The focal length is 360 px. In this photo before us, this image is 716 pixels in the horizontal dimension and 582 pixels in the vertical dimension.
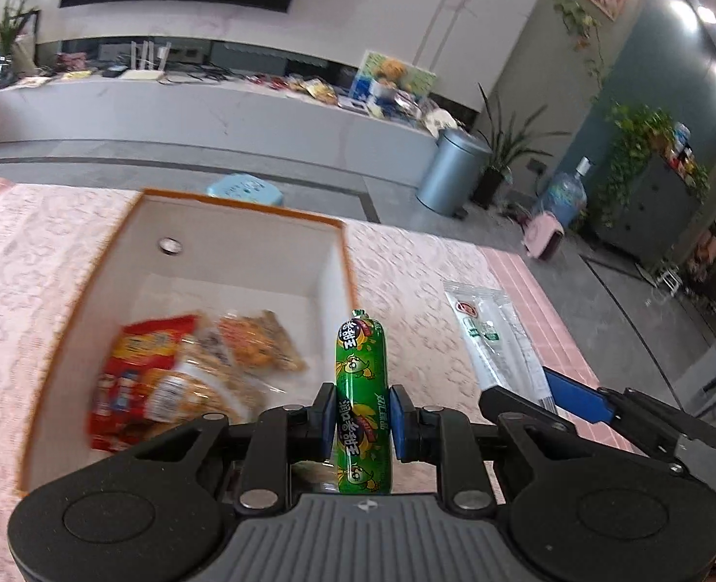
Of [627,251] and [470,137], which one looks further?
[627,251]

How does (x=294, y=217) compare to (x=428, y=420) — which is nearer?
(x=428, y=420)

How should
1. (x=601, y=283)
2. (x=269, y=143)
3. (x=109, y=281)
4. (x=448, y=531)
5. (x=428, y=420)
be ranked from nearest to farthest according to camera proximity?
1. (x=448, y=531)
2. (x=428, y=420)
3. (x=109, y=281)
4. (x=269, y=143)
5. (x=601, y=283)

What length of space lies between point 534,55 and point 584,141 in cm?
77.0

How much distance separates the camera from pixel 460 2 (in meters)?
1.377

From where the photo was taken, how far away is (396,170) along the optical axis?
1779 mm

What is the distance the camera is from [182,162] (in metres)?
1.374

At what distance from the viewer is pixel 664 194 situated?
209.8 centimetres

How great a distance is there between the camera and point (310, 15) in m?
1.358

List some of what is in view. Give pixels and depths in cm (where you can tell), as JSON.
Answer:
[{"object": "pink lace cloth", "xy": [413, 278]}, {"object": "green sausage stick", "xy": [362, 401], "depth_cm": 13.8}, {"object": "sachets", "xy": [497, 342], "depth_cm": 20.5}, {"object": "orange box", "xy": [238, 210], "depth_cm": 34.0}]

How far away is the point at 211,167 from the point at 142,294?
1.246 metres

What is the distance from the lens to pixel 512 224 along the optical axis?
2032 mm

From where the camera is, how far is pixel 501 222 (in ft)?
6.489

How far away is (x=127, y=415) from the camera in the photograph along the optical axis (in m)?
0.219

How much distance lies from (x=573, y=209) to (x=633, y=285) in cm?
88.3

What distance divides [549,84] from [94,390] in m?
2.470

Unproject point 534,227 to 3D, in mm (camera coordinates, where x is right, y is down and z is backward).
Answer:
(954, -353, -1794)

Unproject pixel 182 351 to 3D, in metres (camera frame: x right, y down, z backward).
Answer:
(-0.128, 0.043, -0.240)
